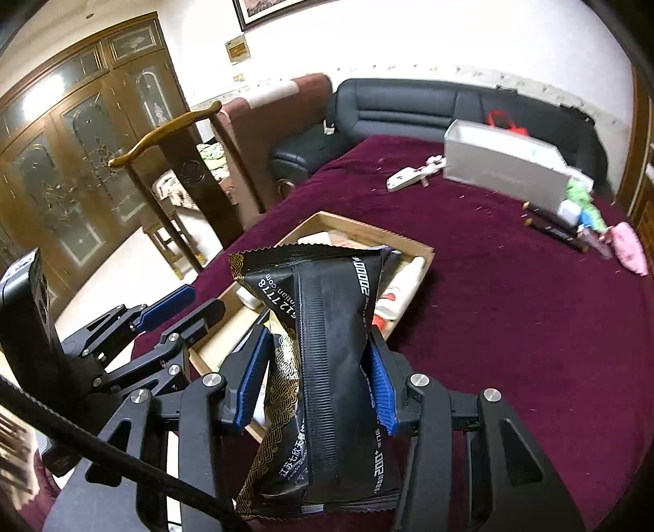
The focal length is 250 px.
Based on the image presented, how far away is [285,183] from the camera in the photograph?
1.436 metres

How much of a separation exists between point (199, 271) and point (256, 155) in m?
0.812

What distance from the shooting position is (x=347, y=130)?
56.75 inches

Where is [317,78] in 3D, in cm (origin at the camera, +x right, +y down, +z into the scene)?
(-4.4, -131.7, 142.4)

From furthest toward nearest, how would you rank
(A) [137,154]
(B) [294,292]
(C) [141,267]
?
1. (C) [141,267]
2. (A) [137,154]
3. (B) [294,292]

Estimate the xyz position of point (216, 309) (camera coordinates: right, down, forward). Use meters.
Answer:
(-0.077, 0.030, 0.162)

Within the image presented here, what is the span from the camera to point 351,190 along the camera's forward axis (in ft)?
1.632

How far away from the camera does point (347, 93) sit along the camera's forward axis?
4.464 feet

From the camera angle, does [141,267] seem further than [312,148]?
Yes

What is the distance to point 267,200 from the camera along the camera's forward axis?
1463 mm

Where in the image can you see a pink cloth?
[627,249]

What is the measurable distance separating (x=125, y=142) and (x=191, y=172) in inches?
92.78

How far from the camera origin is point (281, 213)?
478mm

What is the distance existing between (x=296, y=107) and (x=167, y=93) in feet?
6.787

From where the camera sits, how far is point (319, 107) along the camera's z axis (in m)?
1.497

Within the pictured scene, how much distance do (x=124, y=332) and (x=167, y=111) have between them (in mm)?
3224

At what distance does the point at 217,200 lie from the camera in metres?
0.776

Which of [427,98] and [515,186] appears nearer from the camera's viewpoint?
[515,186]
